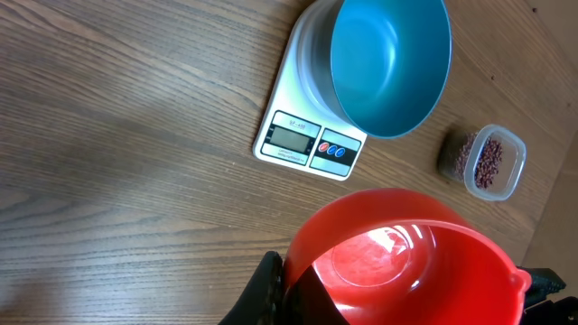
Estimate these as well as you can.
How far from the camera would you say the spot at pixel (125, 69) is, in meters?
Depth: 0.275 meters.
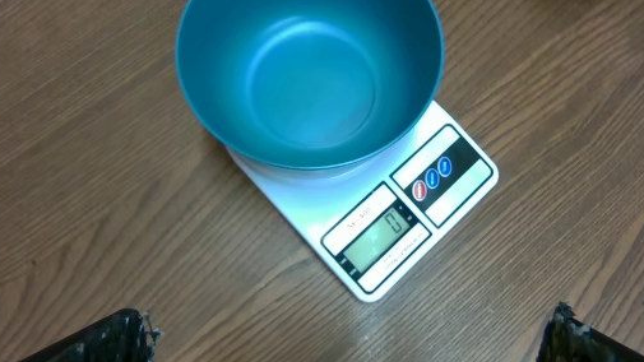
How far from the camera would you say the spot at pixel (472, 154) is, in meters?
Depth: 0.324 meters.
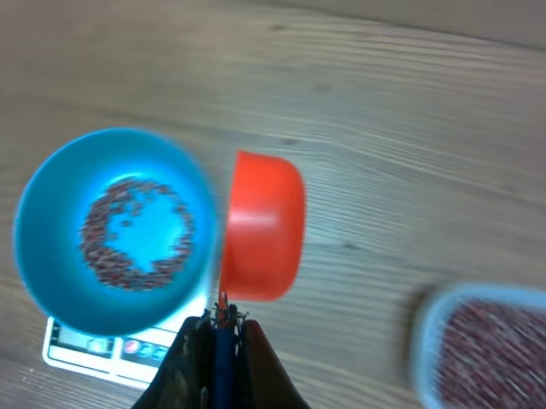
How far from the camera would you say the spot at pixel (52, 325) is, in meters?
Depth: 0.347 meters.
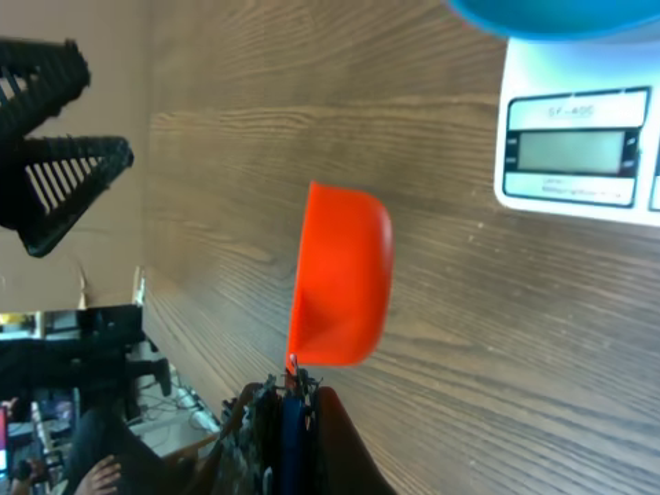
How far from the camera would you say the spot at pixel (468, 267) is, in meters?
Depth: 0.307 meters.
